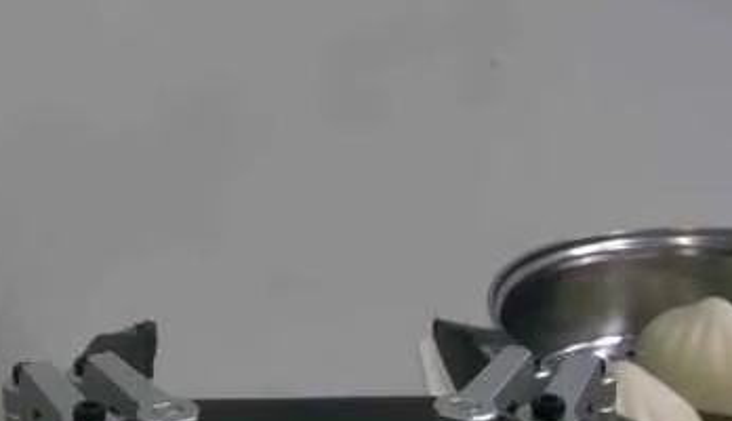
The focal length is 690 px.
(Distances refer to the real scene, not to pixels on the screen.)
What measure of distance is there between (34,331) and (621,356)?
514mm

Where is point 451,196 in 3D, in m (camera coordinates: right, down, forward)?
(0.076, -0.013, 0.654)

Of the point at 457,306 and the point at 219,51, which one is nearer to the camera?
the point at 219,51

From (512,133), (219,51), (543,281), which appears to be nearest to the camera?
(543,281)

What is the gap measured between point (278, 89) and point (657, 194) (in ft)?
1.176

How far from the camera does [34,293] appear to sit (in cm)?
63.4

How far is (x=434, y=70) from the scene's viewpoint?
24.44 inches

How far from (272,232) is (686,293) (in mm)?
335

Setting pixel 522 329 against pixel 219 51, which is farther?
pixel 219 51

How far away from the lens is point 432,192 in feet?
2.135

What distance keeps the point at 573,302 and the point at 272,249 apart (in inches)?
11.15

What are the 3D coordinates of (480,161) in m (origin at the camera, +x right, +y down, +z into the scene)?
(0.101, -0.046, 0.648)

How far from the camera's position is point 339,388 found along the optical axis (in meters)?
0.696

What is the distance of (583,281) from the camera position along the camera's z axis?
47.5 centimetres

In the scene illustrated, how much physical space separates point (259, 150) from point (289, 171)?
3.3cm

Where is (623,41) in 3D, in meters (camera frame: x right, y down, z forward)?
(0.222, -0.148, 0.633)

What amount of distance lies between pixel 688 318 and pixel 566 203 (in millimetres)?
244

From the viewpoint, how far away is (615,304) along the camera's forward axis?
1.588 ft

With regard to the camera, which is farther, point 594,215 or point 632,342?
point 594,215

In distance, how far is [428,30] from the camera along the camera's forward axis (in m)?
0.610

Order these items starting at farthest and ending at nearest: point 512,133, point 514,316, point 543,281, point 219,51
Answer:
1. point 512,133
2. point 219,51
3. point 543,281
4. point 514,316

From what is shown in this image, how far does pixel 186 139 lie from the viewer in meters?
0.612

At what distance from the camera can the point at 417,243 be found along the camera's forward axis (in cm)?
66.3
